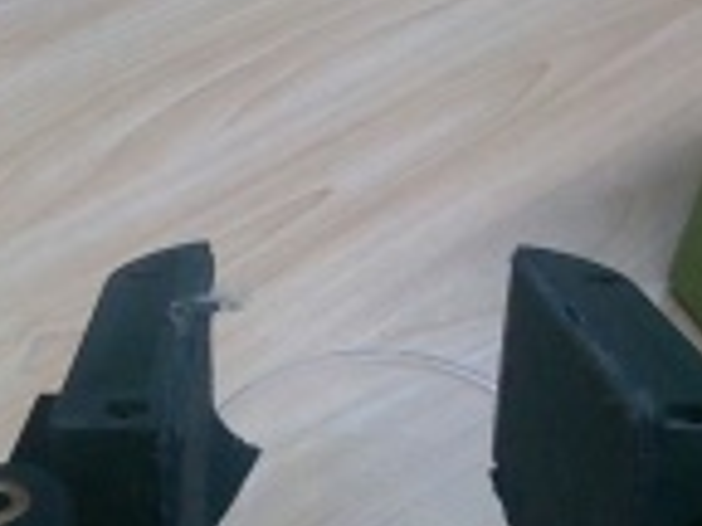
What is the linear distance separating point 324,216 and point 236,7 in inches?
4.53

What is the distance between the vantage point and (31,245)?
0.33 metres

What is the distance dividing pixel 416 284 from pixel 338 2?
14.2 centimetres

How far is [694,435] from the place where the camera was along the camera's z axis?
0.251 ft

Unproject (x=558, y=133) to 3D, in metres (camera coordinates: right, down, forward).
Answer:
(0.068, -0.043, 0.360)

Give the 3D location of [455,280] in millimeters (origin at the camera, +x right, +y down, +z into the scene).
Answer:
(30, 5, 319)

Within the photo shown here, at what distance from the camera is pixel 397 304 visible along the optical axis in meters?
0.31

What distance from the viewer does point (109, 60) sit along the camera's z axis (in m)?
0.39

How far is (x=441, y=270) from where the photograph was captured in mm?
321

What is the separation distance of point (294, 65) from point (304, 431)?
211mm

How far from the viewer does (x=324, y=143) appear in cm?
35.8

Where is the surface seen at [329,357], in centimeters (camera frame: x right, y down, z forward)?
(-0.4, 1.7, 18.3)

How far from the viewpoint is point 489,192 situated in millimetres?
342

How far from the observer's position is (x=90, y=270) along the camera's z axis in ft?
1.05

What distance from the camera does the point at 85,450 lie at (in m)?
0.07
